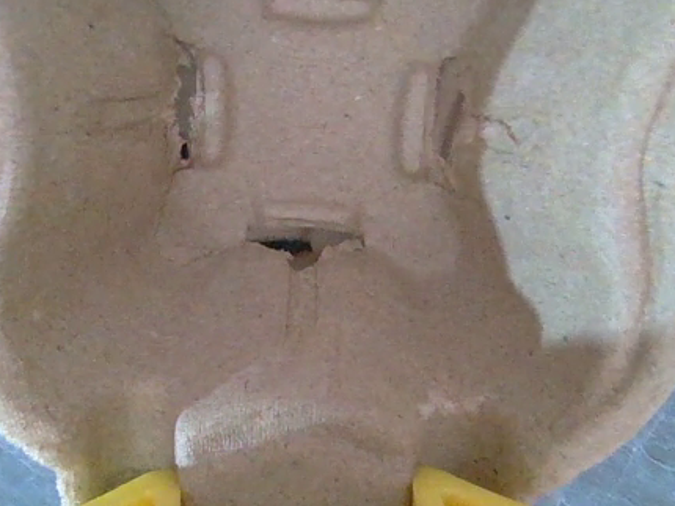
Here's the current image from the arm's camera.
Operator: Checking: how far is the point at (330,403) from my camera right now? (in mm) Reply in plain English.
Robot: About 83mm from the camera.
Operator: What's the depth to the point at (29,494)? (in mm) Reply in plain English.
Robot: Somewhere near 204mm.
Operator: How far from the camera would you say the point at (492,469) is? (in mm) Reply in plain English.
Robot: The camera is 89mm from the point at (492,469).
